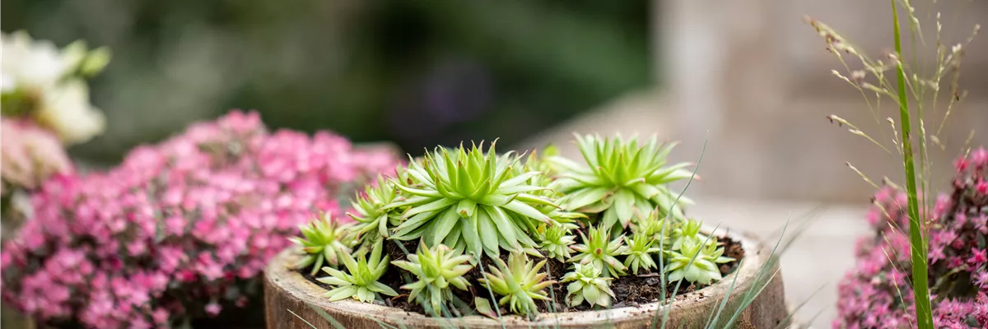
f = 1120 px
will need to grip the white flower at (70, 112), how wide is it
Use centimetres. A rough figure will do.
5
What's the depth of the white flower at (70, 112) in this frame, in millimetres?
872
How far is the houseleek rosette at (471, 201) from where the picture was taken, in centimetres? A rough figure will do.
48
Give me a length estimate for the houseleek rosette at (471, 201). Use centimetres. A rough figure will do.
7
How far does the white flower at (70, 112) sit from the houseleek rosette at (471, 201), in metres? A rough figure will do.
0.51
